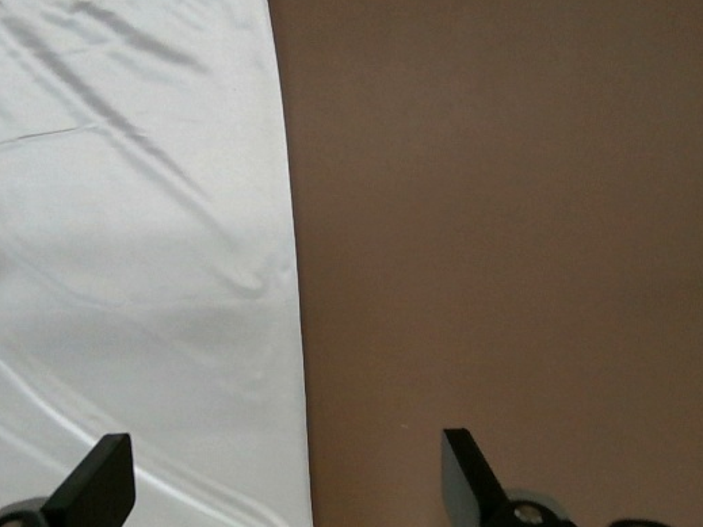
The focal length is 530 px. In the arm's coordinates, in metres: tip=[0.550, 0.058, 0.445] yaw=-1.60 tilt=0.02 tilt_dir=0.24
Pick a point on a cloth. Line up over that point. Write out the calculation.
Cloth: pixel (84, 323)
Spot straight below the gripper: (312, 270)
Offset right in the image ≈ -0.237 m
Offset up in the image ≈ -0.053 m
Image right, in the arm's axes = (cos(yaw), sin(yaw)) = (cos(-1.60), sin(-1.60)) = (-0.029, -1.000)
Image up, in the arm's axes = (-sin(yaw), cos(yaw)) = (1.000, -0.029)
Move = offset right × image right + offset up × image up = -0.237 × (-0.029, -1.000) + (-0.053) × (1.000, -0.029) = (-0.046, 0.239) m
New position = tip + move = (0.550, 0.058) + (-0.046, 0.239) = (0.504, 0.297) m
Distance to move = √((-0.046)² + 0.239²) = 0.243 m
Lined up before moving (within 0.02 m)? 0.243 ≥ 0.02, so no
